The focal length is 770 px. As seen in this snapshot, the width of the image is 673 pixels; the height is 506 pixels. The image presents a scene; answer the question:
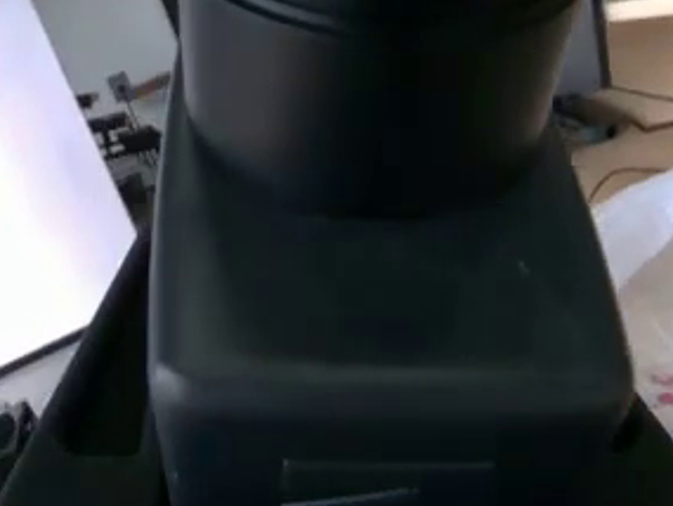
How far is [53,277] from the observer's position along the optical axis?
3.44m

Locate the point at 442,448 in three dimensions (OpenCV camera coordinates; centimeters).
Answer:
(0.9, 1.6, 6.5)

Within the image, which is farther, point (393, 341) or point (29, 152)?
point (29, 152)

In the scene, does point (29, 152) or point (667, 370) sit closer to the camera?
point (667, 370)

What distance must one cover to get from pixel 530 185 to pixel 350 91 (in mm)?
22

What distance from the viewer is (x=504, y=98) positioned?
6.5 centimetres

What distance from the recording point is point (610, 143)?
0.88 metres

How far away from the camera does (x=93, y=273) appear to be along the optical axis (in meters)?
3.50

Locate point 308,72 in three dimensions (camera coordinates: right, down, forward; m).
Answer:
(-0.002, -0.014, 0.062)

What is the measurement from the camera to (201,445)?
0.206 feet

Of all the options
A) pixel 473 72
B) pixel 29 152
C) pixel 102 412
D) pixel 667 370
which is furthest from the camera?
pixel 29 152

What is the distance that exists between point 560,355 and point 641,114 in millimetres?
916

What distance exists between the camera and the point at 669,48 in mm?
823

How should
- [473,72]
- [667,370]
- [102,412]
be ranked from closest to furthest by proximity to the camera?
[473,72]
[102,412]
[667,370]

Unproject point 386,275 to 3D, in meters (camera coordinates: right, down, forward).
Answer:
(0.004, 0.002, 0.067)

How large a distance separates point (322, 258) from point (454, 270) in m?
0.01

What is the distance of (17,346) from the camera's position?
134.95 inches

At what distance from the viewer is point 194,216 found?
0.07 meters

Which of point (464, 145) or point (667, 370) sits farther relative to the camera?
point (667, 370)

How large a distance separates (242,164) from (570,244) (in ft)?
0.10

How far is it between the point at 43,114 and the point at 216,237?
3555 millimetres

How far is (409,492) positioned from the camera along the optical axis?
0.07 metres
